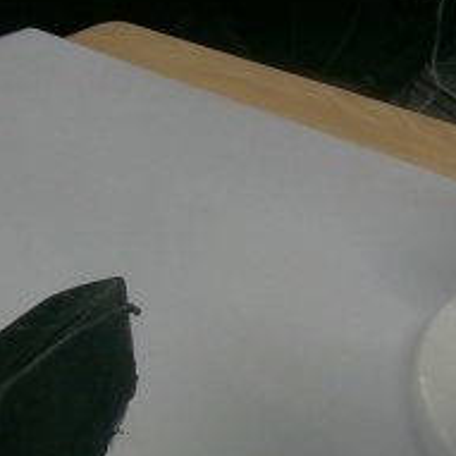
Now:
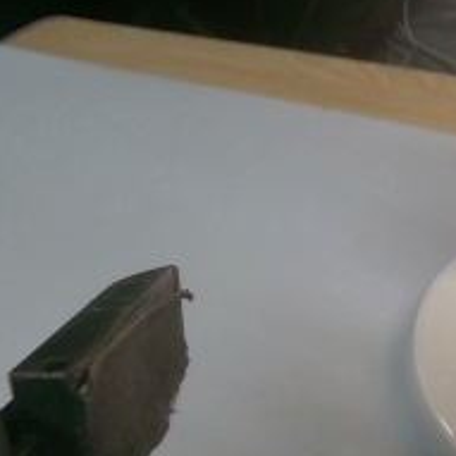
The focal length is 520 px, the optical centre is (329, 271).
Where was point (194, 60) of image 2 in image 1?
[243, 82]
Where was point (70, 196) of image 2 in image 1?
[126, 190]
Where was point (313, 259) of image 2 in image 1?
[337, 276]
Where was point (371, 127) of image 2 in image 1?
[398, 168]
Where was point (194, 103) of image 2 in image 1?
[243, 123]
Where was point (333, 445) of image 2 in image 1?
[339, 433]
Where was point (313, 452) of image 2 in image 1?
[322, 436]
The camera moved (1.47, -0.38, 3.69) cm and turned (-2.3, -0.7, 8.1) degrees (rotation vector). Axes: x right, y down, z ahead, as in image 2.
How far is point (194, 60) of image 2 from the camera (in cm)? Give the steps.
In image 1: (243, 82)
Lens distortion: small
Without the rotation = (243, 82) rotated by (2.3, 0.7, -8.1) degrees = (221, 72)
Parallax in x = 221 - 194 = 27 px
Pixels from centre = 221 - 329 = -108 px
Depth = (focal length * move right - pixels from centre * move ahead) / parallax = (520 * 1.47 - (-108) * 3.69) / 27 = (764.4 - (-398.52)) / 27 = 1162.92 / 27 = 43.1 cm
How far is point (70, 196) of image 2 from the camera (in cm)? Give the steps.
In image 1: (126, 190)
Lens distortion: small
Without the rotation = (126, 190) rotated by (2.3, 0.7, -8.1) degrees = (121, 198)
Parallax in x = 121 - 70 = 51 px
Pixels from centre = 121 - 329 = -208 px
Depth = (focal length * move right - pixels from centre * move ahead) / parallax = (520 * 1.47 - (-208) * 3.69) / 51 = (764.4 - (-767.52)) / 51 = 1531.92 / 51 = 30.0 cm
